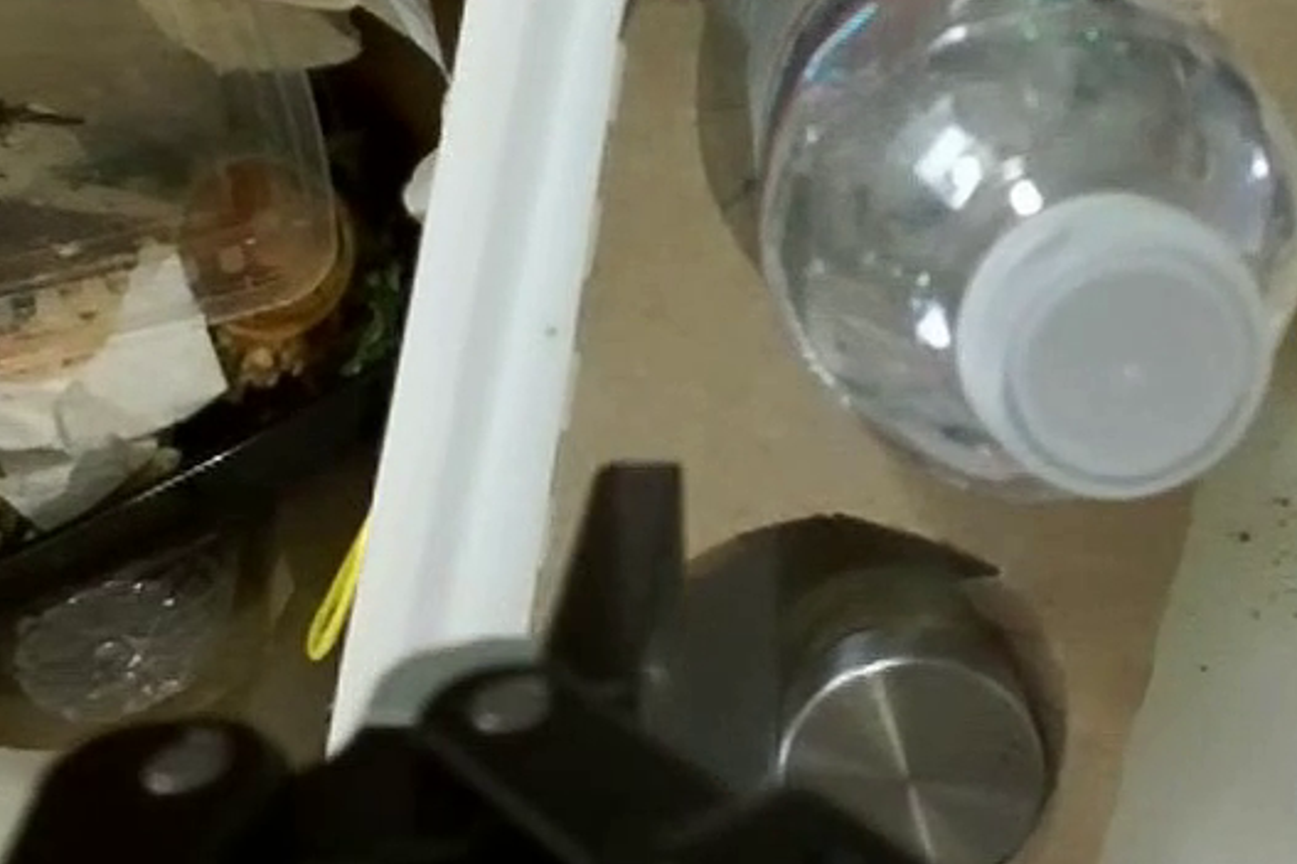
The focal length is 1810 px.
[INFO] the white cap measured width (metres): 0.028
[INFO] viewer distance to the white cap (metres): 0.166
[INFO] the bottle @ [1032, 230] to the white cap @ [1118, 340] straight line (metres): 0.014
